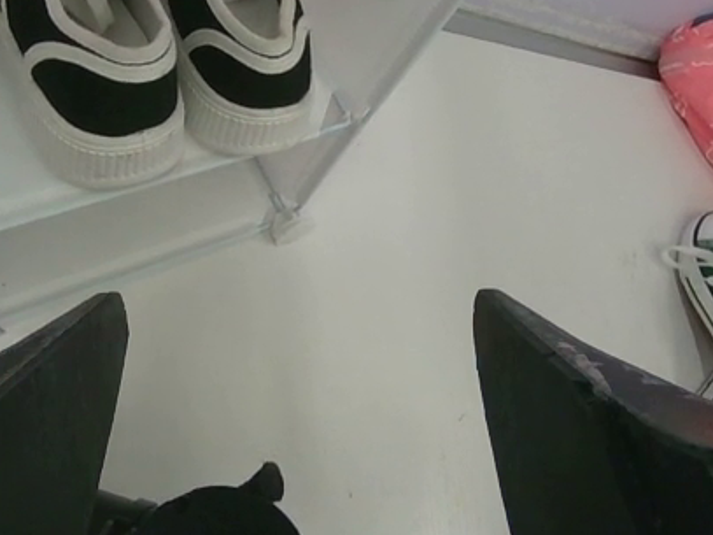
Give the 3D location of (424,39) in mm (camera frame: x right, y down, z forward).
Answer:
(34, -115, 340)

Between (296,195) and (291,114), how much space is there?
0.585 ft

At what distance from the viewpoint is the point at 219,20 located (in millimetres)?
316

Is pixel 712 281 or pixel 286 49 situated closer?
pixel 286 49

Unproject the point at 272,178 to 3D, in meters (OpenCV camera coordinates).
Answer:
(-0.068, -0.072, 0.540)

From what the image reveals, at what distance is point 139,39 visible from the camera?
0.303 meters

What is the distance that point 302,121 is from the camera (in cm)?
36.8

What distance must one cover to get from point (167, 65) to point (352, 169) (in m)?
0.310

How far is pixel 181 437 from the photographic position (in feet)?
1.518

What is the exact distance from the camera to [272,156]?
53.0 cm

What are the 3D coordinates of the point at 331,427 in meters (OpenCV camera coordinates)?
(-0.019, 0.116, 0.511)

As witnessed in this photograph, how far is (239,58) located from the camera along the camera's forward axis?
0.320m

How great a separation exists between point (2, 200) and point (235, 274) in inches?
8.75

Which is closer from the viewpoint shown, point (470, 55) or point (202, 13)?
point (202, 13)

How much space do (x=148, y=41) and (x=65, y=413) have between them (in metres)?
0.238

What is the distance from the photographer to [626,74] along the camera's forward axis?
0.809 m

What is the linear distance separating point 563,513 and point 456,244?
0.520 metres

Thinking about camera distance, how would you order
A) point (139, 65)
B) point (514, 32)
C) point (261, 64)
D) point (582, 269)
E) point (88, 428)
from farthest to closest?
1. point (514, 32)
2. point (582, 269)
3. point (261, 64)
4. point (139, 65)
5. point (88, 428)

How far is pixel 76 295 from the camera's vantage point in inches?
18.13

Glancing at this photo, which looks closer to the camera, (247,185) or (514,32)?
(247,185)

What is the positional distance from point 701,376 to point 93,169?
60.9cm

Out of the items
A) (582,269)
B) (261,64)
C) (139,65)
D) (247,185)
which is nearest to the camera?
(139,65)

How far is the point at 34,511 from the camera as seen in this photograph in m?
0.097
